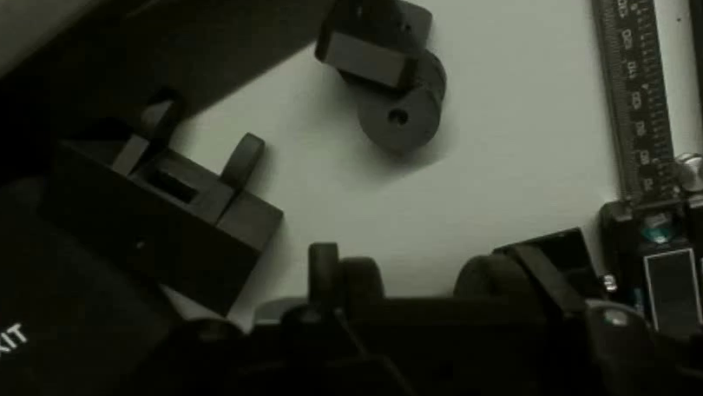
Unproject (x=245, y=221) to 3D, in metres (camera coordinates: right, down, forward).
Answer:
(-0.038, 0.008, 0.222)

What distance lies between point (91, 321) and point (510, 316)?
168 mm

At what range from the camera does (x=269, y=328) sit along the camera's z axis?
12.7 cm

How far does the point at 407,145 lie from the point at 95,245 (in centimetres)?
11.3

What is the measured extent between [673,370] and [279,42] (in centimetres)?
16.0

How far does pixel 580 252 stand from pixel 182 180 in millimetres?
143

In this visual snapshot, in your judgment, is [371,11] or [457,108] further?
[457,108]

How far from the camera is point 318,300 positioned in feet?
0.434

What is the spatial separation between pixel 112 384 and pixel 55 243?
6.3cm

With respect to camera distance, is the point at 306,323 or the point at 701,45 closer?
the point at 306,323

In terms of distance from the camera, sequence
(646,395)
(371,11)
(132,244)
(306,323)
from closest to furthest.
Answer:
1. (646,395)
2. (306,323)
3. (371,11)
4. (132,244)

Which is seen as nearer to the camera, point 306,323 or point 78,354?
point 306,323

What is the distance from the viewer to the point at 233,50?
0.222 metres

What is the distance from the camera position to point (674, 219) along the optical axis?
21.8 cm

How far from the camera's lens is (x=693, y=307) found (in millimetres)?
225

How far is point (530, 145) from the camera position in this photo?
0.738 feet

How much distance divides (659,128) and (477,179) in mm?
59

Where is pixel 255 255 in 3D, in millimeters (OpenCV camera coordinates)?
(-32, 19, 213)

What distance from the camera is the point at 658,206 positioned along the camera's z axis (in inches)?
8.56

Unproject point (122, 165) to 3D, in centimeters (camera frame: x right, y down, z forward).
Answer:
(-7.7, -1.1, 20.8)

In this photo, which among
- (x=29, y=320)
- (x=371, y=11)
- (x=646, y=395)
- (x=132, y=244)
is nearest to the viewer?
(x=646, y=395)

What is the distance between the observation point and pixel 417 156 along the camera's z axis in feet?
0.755

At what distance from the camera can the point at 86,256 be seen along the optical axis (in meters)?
0.232
